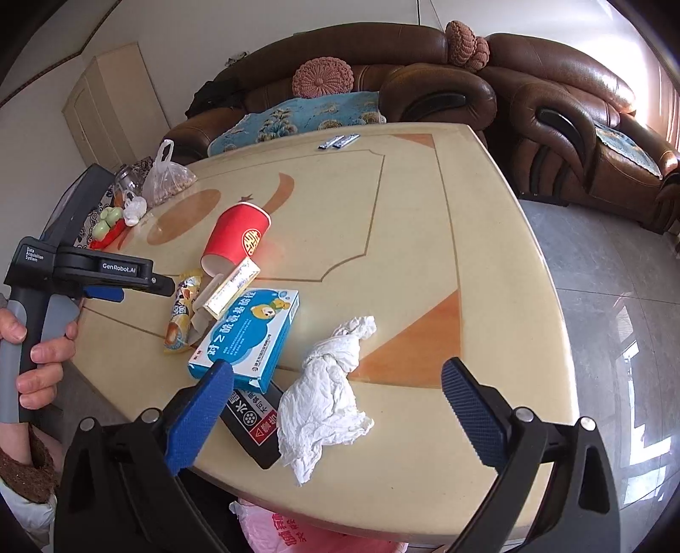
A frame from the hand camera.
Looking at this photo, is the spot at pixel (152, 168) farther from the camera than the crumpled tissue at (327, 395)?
yes
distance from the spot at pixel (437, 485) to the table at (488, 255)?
228 mm
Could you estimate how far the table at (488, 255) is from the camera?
250 mm
